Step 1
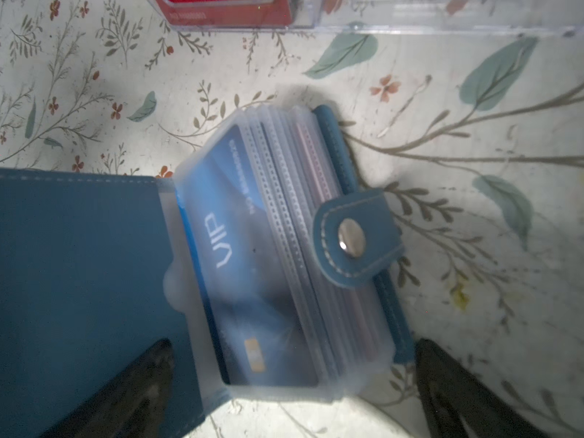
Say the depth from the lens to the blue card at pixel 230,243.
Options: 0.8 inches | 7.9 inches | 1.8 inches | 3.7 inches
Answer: 3.7 inches
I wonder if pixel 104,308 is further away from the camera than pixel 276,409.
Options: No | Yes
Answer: No
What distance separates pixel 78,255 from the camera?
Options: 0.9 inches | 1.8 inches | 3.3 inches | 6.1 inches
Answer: 3.3 inches
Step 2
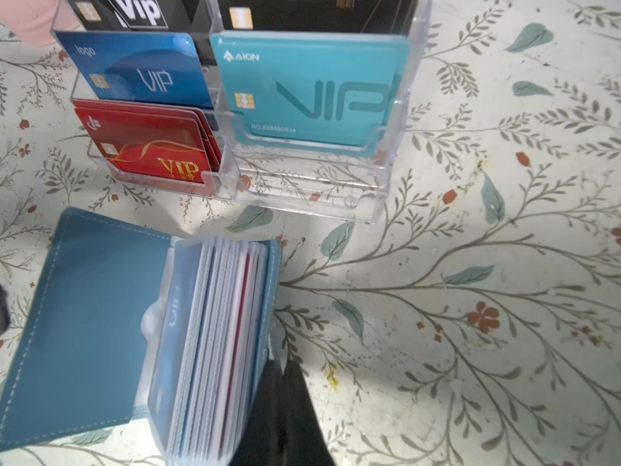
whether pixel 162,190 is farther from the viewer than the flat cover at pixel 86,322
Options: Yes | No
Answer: Yes
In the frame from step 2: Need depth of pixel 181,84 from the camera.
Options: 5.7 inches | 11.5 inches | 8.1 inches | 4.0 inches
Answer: 5.7 inches
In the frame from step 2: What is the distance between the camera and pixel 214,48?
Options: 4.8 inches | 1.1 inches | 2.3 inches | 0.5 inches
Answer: 4.8 inches
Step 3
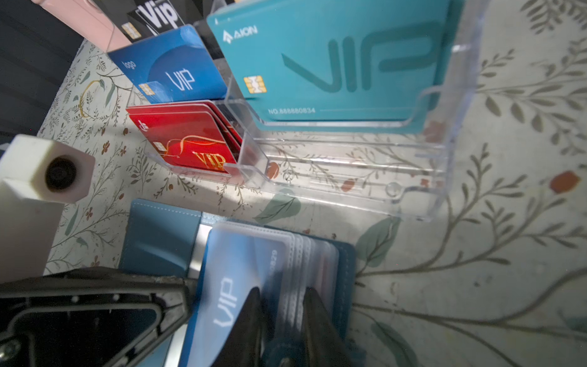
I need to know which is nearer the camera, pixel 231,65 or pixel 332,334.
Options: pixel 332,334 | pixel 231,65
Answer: pixel 332,334
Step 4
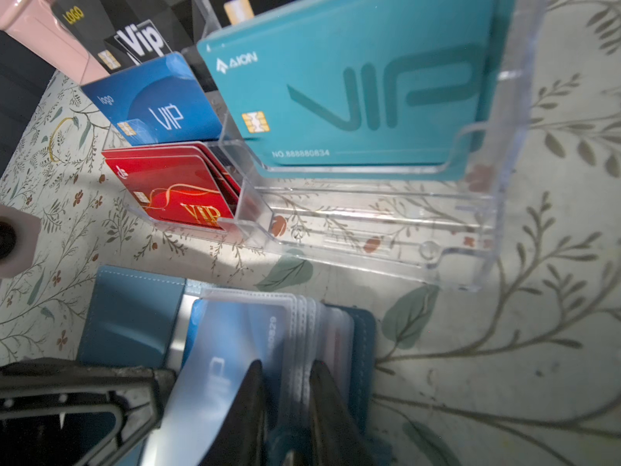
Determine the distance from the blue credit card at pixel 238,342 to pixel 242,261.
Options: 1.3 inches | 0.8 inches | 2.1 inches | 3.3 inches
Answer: 2.1 inches
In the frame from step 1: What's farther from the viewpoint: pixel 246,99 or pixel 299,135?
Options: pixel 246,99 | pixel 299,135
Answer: pixel 246,99
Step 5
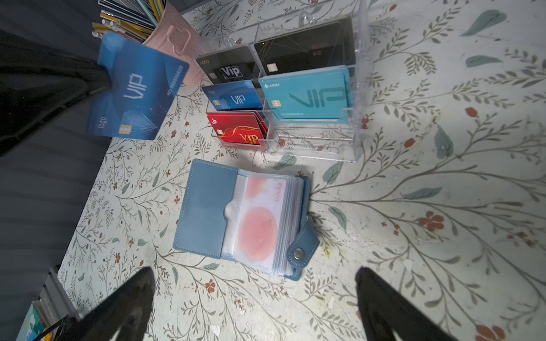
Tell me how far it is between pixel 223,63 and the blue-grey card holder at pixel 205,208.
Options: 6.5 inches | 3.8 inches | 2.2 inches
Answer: 6.5 inches
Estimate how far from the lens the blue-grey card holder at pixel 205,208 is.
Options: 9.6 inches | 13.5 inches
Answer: 9.6 inches
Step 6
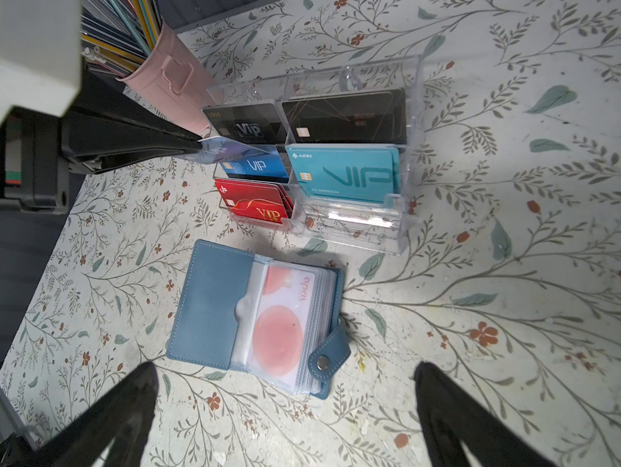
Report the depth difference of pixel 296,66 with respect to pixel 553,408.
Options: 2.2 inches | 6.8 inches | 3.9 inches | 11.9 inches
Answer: 6.8 inches
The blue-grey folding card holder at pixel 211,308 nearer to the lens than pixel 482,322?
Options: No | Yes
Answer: No
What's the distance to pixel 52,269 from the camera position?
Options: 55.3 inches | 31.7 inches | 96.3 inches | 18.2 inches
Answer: 18.2 inches
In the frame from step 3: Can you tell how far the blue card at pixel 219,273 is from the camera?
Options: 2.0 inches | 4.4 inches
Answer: 4.4 inches
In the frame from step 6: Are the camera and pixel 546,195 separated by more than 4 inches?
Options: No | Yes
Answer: Yes
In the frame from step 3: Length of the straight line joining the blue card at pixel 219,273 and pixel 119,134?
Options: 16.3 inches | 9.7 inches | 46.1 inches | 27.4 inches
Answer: 9.7 inches
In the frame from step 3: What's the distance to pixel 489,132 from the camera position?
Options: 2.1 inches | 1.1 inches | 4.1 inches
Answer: 4.1 inches
